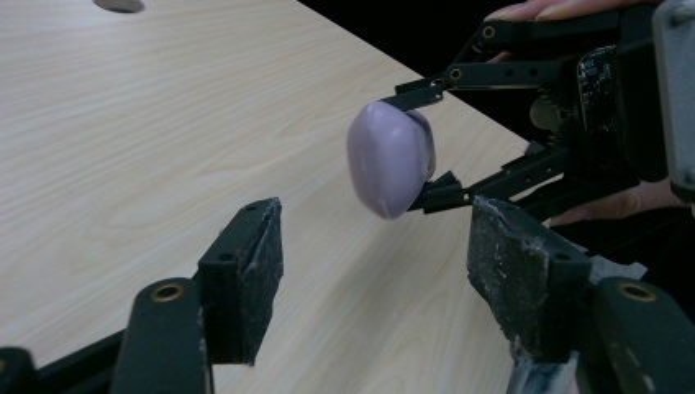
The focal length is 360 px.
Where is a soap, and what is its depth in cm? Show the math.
Pixel: (390, 156)
Opposite edges: (350, 130), (424, 182)
Size in pixels = √((424 − 350)² + (182 − 130)²) = 90 px
True size ≈ 4.3 cm
Depth = focal length × true size ÷ size in pixels = 360 × 4.3 ÷ 90 = 17.2 cm
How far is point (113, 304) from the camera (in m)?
0.196
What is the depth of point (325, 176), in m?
0.321
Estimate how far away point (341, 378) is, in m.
0.207
